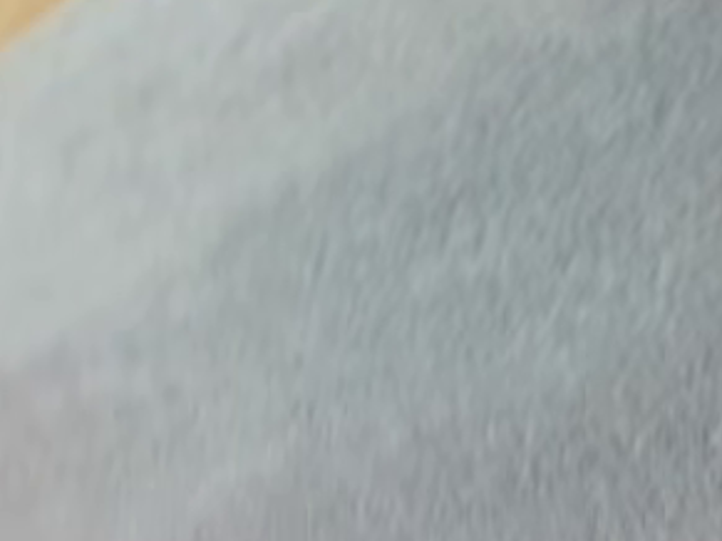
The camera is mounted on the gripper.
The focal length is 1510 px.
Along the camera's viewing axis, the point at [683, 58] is 0.406 m out.
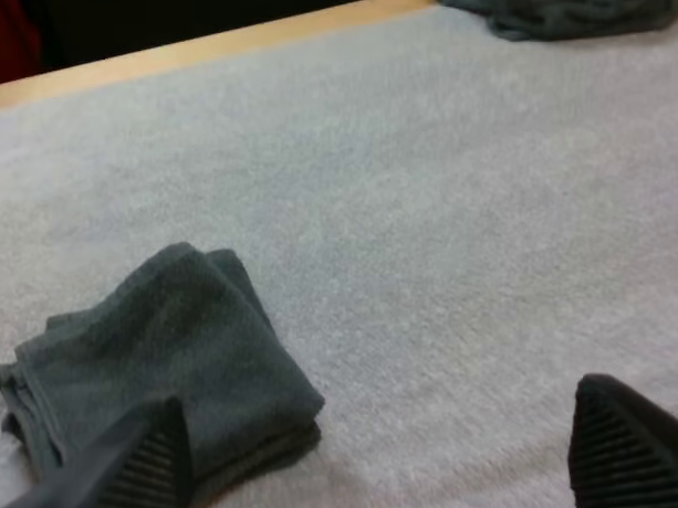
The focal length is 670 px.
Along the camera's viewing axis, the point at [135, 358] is 0.401 m out.
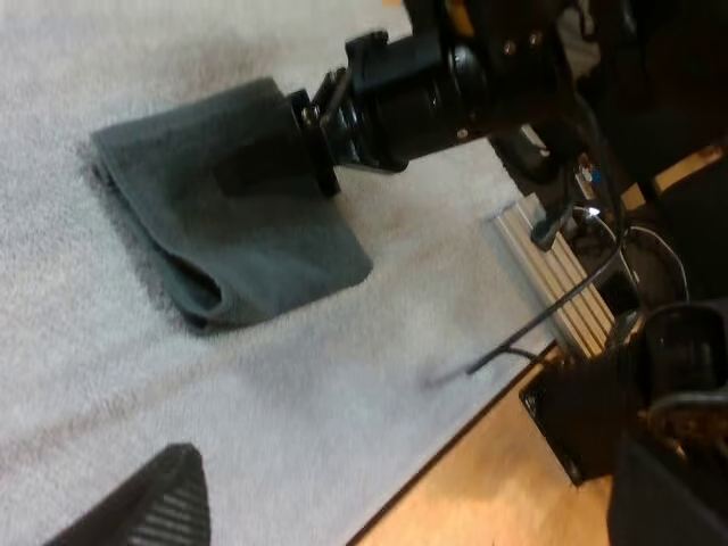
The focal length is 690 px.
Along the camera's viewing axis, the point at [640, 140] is 1.226 m out.
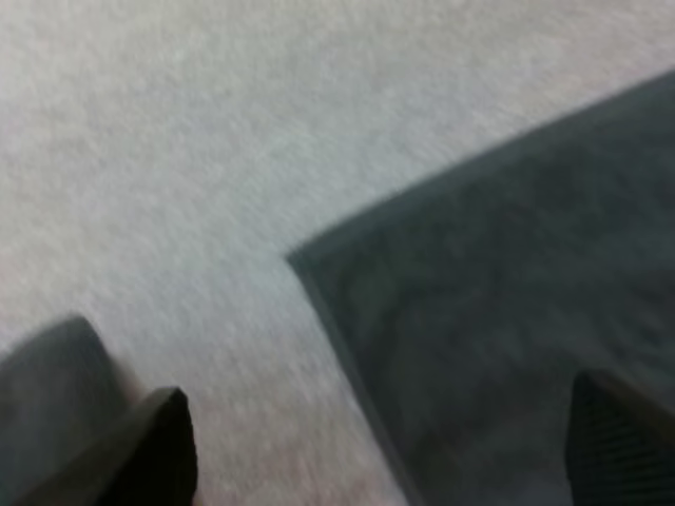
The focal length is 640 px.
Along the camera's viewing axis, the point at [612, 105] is 0.376 m out.
